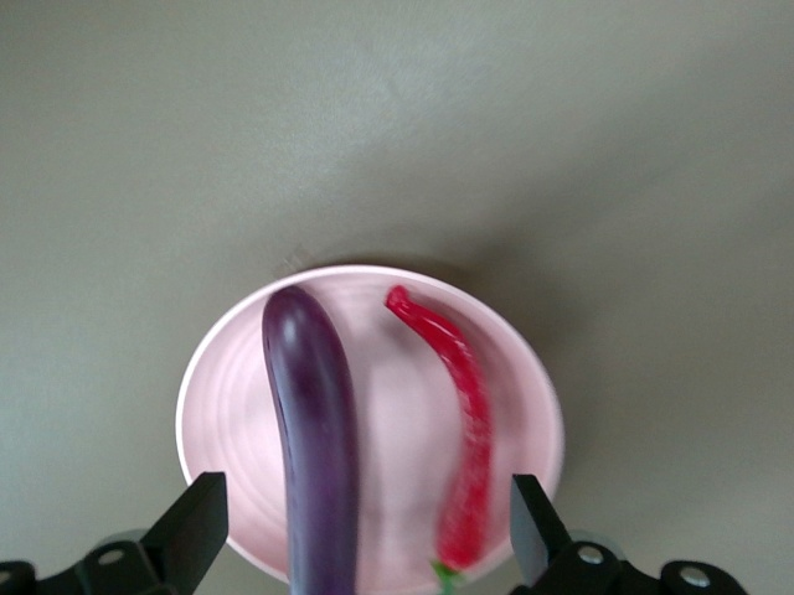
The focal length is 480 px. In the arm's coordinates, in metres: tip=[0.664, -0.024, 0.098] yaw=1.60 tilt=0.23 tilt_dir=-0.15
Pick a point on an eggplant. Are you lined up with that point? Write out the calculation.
Eggplant: at (313, 428)
Spot straight below the gripper: (388, 362)
Error right in the image ≈ -0.036 m
Error up in the image ≈ -0.019 m
Image right, in the arm's axes = (cos(yaw), sin(yaw)) = (cos(1.60), sin(1.60)) = (-0.029, 1.000)
Image up, in the arm's axes = (-sin(yaw), cos(yaw)) = (-1.000, -0.029)
Move = error right × image right + error up × image up = -0.036 × (-0.029, 1.000) + (-0.019) × (-1.000, -0.029) = (0.020, -0.035) m
Goal = tip + move = (0.664, -0.024) + (0.020, -0.035) = (0.684, -0.059) m
Distance to move = √(0.020² + (-0.035)²) = 0.040 m
Lined up (within 0.02 m)? 0.040 ≥ 0.02, so no
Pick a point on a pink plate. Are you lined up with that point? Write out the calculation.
Pink plate: at (367, 423)
Spot straight below the gripper: (388, 362)
Error right in the image ≈ -0.013 m
Error up in the image ≈ -0.036 m
Image right, in the arm's axes = (cos(yaw), sin(yaw)) = (cos(1.60), sin(1.60)) = (-0.029, 1.000)
Image up, in the arm's axes = (-sin(yaw), cos(yaw)) = (-1.000, -0.029)
Move = error right × image right + error up × image up = -0.013 × (-0.029, 1.000) + (-0.036) × (-1.000, -0.029) = (0.036, -0.012) m
Goal = tip + move = (0.664, -0.024) + (0.036, -0.012) = (0.700, -0.036) m
Distance to move = √(0.036² + (-0.012)²) = 0.038 m
Lined up (within 0.02 m)? 0.038 ≥ 0.02, so no
